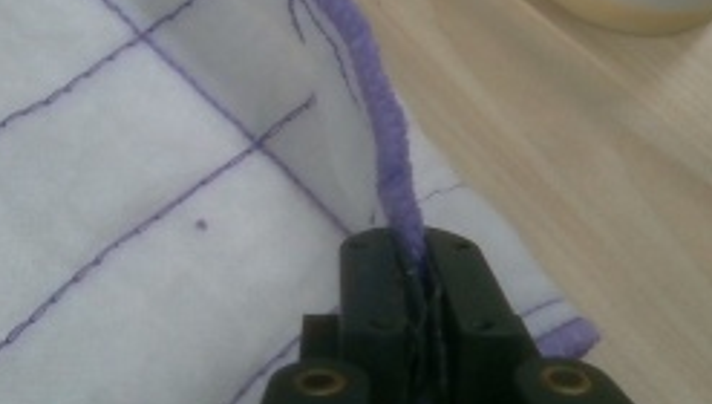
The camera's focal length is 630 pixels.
ok so the purple hem at [387, 119] and the point at [364, 391], which one is further away from the camera in this shot
Reply in plain English.
The purple hem at [387, 119].
The point at [699, 186] is how far from the camera in mm? Reply in plain English.
About 158mm.
Estimate the real-world distance between the point at [673, 122] and the purple hem at [387, 119]. (in mm) Reply in plain English.
approx 91mm
Which sits closer to the camera, the point at [139, 281] or the point at [673, 122], in this frame? Reply in plain English.
That's the point at [139, 281].
Find the real distance, not the image one, between the point at [589, 165] and the point at [699, 186]. (in mm) Reply in plain English.
The distance is about 28mm.
